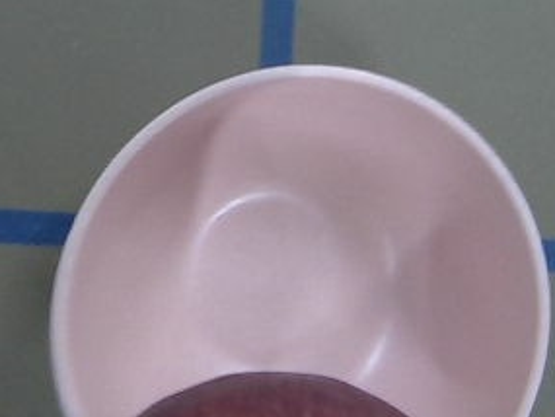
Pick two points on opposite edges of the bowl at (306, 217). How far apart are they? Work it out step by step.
Actual size ≈ 11.7 cm
Edge pixels: (60, 255), (548, 286)
Size in pixels = √((548 − 60)² + (286 − 255)²) = 489 px
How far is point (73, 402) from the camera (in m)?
0.209
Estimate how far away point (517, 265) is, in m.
0.223
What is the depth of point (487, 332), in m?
0.231
